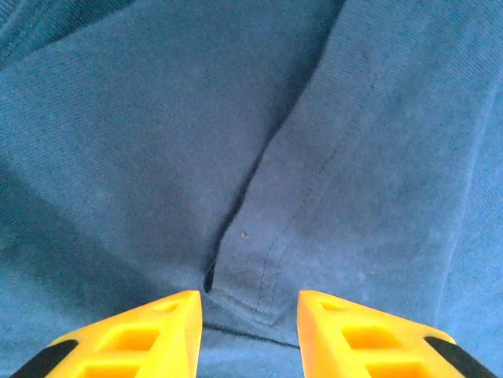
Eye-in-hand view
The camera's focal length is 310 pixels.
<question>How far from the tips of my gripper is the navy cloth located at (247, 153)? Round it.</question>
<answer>Roughly 5 centimetres.</answer>
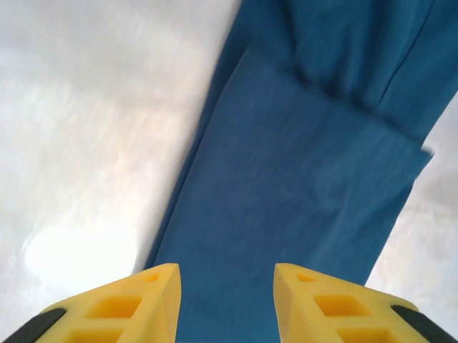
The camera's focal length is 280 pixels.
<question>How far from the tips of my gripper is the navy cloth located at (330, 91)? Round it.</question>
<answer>Roughly 16 centimetres.</answer>
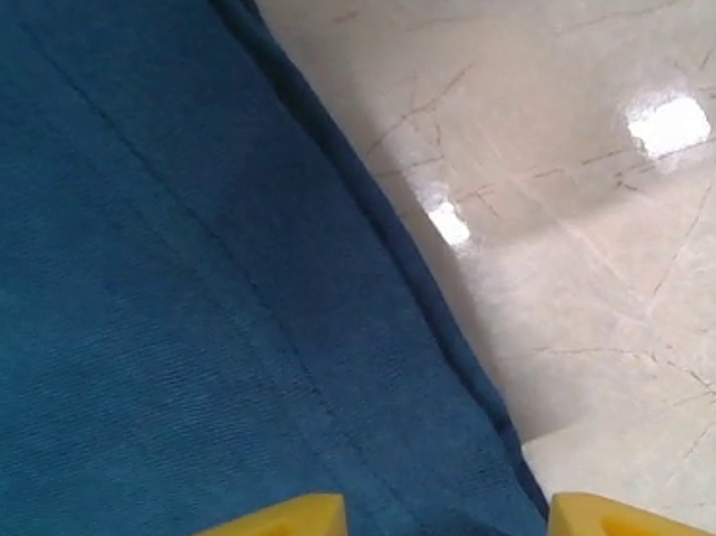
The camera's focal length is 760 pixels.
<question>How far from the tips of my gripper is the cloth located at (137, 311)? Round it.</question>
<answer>Roughly 6 centimetres.</answer>
